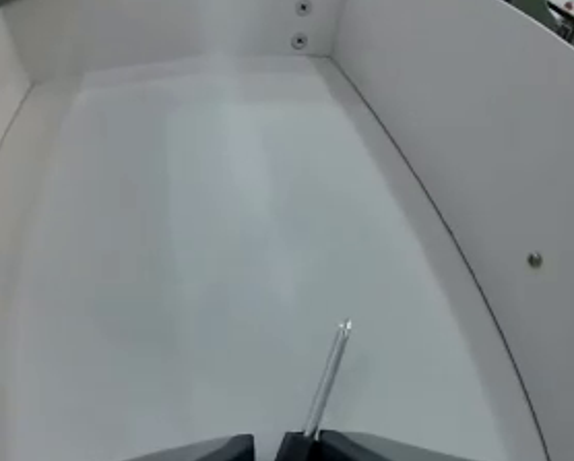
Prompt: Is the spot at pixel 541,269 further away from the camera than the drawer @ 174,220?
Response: No

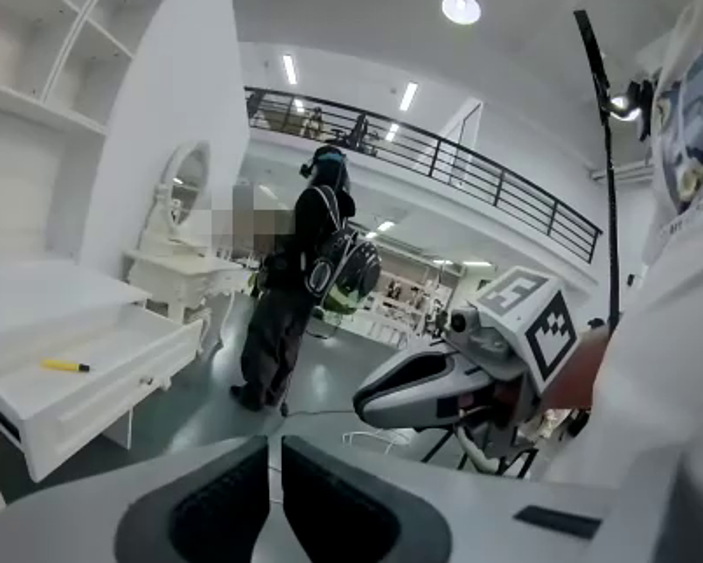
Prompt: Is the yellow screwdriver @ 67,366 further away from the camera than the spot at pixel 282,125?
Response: No

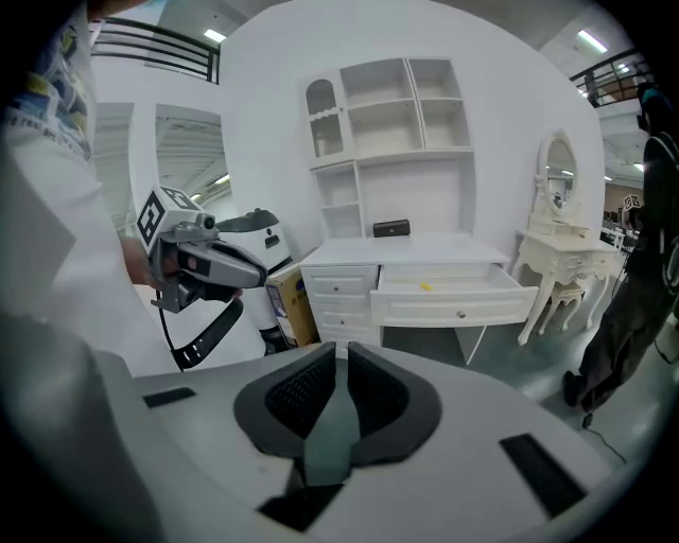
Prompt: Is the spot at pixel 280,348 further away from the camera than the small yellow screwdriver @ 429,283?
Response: Yes

